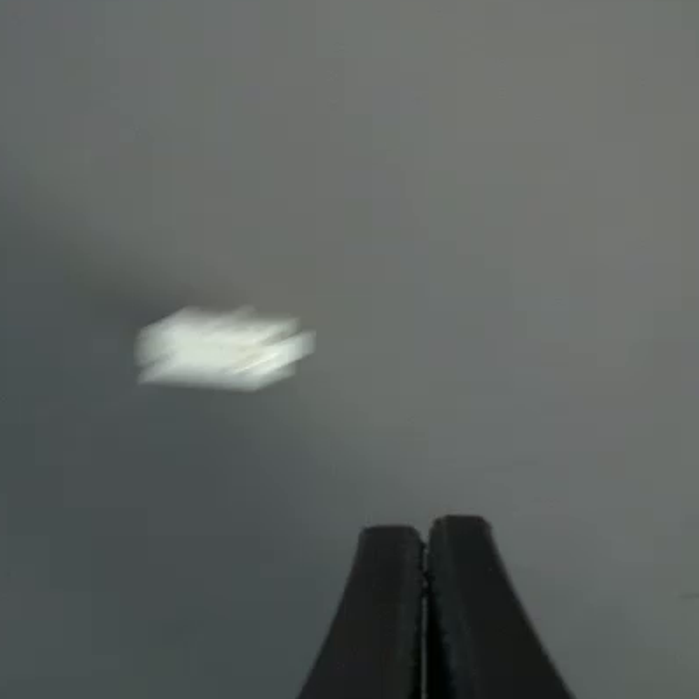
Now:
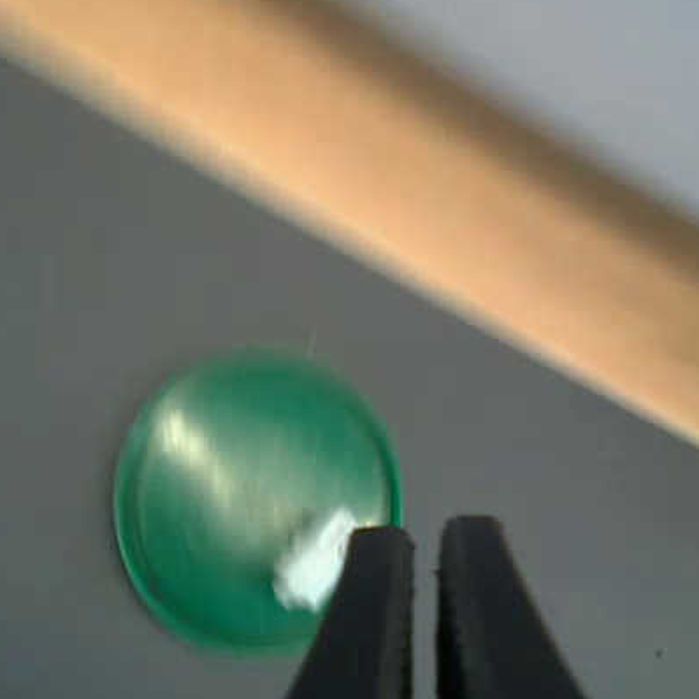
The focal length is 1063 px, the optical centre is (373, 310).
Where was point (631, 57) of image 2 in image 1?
out of view
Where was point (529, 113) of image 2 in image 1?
out of view
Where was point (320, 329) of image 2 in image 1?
out of view
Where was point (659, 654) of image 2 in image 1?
out of view
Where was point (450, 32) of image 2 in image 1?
out of view
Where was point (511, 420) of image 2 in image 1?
out of view
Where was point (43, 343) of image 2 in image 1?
out of view
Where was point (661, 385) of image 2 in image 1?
out of view
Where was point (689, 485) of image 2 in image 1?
out of view
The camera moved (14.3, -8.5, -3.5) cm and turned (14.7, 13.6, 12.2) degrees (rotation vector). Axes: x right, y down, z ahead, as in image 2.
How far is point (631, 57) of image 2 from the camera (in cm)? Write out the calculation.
Same point in image 1: out of view, so can't triangulate
Depth ≈ 31.4 cm
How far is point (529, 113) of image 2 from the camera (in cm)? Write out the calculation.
Same point in image 1: out of view, so can't triangulate
Depth ≈ 36.9 cm
